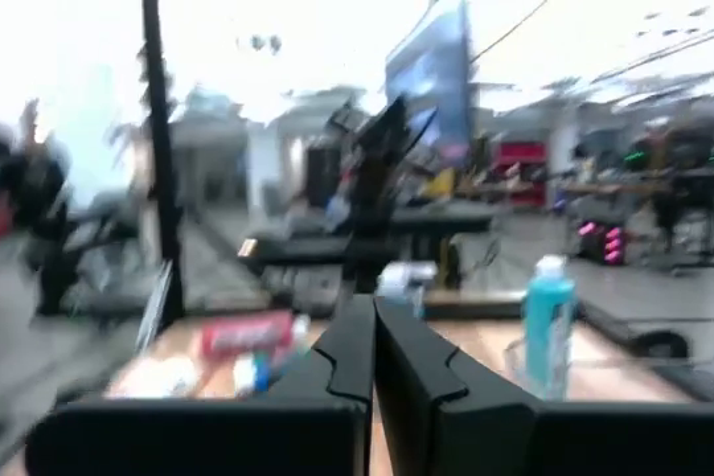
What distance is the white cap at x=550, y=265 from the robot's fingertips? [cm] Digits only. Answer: 44.9
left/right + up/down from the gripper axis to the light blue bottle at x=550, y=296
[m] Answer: right by 0.233, down by 0.171
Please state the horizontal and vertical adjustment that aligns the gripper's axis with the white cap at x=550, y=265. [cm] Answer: right by 23.9, down by 14.2
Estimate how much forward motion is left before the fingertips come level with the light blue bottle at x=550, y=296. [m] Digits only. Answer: 0.329
